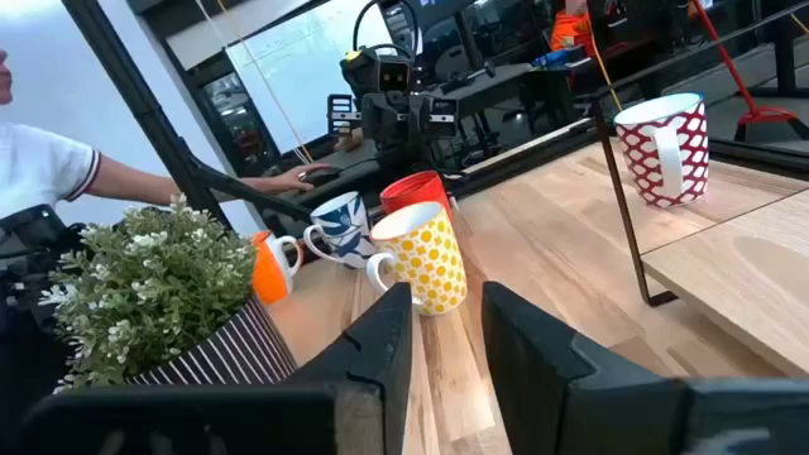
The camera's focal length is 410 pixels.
Are the fingertips left or right of the handle located at 666,143 from this viewpoint?
left
Relative to the handle located at 666,143, tell me if the patterned mug located at 413,239 is right or left in the image.
left
Assuming the handle located at 666,143 stays put, should the patterned mug located at 413,239 be carried down or up in the picture to reach it?
up
